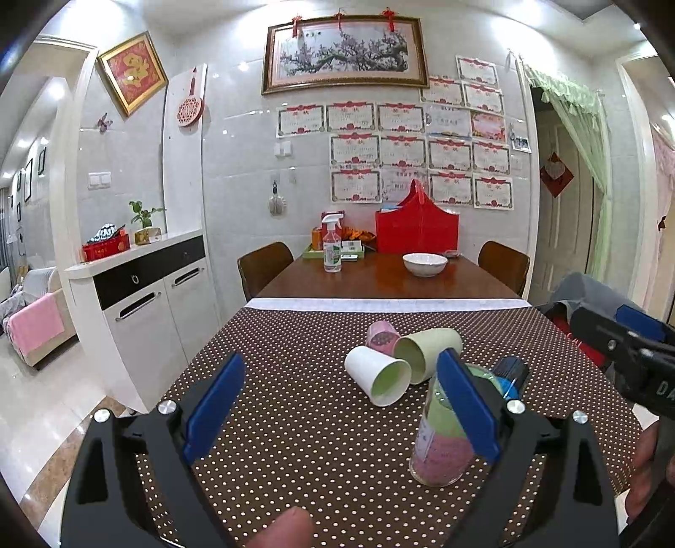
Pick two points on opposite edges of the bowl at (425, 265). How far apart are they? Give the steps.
True span ≈ 15.2 cm
Opposite edges: (404, 265), (446, 265)
Apparent span = 446 - 404 = 42 px
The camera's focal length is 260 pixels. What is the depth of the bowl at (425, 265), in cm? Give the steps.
Distance from the camera = focal length · true span / apparent span = 260 · 15.2 / 42 = 94.1 cm
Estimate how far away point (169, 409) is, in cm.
6.4
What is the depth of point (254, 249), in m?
1.54
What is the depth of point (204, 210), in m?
1.49
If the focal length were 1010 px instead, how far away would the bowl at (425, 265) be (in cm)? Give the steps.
Distance from the camera = focal length · true span / apparent span = 1010 · 15.2 / 42 = 365.5 cm
